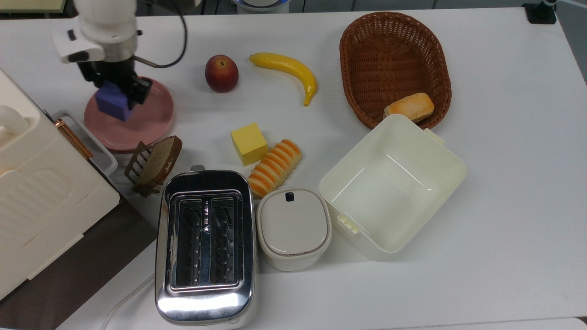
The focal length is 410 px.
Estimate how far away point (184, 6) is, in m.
0.67
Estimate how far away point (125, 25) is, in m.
0.64
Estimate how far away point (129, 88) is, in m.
0.80
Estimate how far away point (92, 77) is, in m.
0.80
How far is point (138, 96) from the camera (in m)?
0.80
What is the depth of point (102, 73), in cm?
72.1
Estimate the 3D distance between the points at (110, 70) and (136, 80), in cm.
6.3
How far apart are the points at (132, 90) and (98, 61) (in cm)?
12.9
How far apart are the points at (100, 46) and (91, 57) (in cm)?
3.2
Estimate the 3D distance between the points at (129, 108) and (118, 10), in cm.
29.0
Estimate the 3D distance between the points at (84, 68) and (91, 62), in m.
0.07
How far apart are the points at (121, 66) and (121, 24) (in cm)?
10.9
